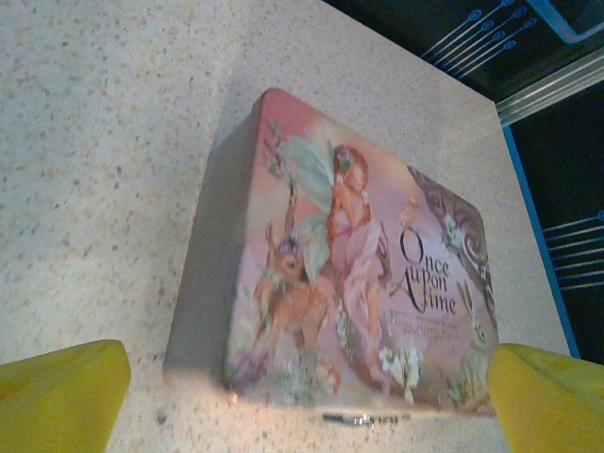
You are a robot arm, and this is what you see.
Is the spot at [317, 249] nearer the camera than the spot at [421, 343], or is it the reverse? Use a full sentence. The nearer to the camera, of the spot at [317, 249] and the spot at [421, 343], is the spot at [317, 249].
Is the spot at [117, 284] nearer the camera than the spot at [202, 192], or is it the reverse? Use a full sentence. The nearer to the camera, of the spot at [117, 284] and the spot at [202, 192], is the spot at [117, 284].
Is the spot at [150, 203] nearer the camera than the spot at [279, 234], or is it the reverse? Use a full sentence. The nearer to the camera, of the spot at [150, 203] and the spot at [279, 234], is the spot at [279, 234].
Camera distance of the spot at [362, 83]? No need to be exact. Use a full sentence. The spot at [362, 83] has a depth from the camera of 45 cm.
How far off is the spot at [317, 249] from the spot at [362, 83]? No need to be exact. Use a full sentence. The estimated distance from the spot at [317, 249] to the spot at [362, 83] is 31 cm.
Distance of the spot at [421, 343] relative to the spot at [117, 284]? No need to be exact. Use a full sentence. Between the spot at [117, 284] and the spot at [421, 343], the distance is 19 cm.
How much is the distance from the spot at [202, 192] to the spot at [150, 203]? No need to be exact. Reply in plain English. Straight-line distance, the spot at [202, 192] to the spot at [150, 203]: 4 cm.
